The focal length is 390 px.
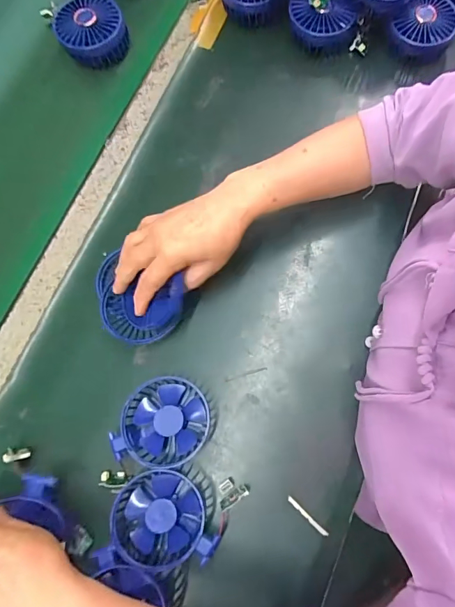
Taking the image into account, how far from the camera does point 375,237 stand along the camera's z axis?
0.46 metres

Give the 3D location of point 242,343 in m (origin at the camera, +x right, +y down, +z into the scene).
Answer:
(0.023, 0.046, 0.458)

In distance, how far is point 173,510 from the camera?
40.7 cm

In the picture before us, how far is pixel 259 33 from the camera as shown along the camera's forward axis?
0.55 meters

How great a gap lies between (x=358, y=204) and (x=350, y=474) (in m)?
0.31

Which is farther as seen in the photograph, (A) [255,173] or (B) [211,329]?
(B) [211,329]

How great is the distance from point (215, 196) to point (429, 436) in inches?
11.27

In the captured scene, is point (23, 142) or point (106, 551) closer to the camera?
point (106, 551)

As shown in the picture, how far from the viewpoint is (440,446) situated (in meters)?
0.23

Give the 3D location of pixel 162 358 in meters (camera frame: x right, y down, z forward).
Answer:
(-0.066, 0.062, 0.462)

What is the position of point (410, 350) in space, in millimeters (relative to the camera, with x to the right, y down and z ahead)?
(141, 36, 280)

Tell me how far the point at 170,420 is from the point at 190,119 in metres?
0.37

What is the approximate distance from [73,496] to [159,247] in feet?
0.90

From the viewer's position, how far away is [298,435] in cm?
42.2

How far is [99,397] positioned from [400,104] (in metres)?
0.44

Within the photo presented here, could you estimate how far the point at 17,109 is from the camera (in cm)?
59.6

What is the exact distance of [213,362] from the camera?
45.5 centimetres

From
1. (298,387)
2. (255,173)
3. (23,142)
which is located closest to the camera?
(255,173)

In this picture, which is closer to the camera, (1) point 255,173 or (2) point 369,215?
(1) point 255,173

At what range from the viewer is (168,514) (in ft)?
1.33

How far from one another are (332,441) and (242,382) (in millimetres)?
117

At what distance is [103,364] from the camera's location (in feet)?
1.54

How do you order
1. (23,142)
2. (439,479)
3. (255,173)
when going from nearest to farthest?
(439,479), (255,173), (23,142)
